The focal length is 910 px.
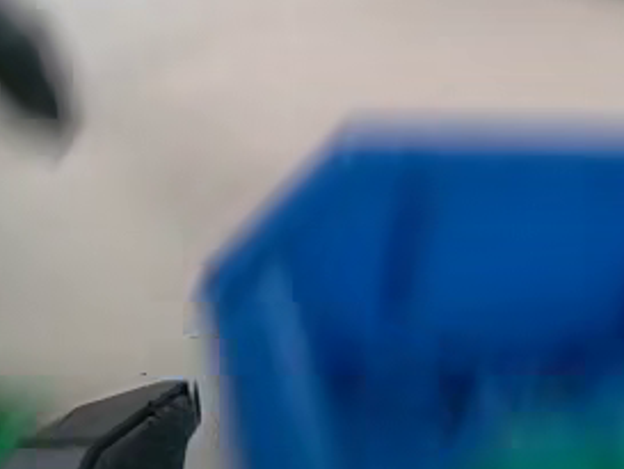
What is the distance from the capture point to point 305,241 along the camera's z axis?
247 mm

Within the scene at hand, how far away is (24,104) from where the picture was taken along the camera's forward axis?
24.6cm

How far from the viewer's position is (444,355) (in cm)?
27.6

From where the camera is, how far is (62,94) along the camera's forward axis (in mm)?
243

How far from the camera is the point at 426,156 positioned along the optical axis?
24.5 centimetres

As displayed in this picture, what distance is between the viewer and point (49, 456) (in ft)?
0.249

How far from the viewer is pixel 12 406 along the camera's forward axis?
0.791 ft

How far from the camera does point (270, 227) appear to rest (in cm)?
24.5
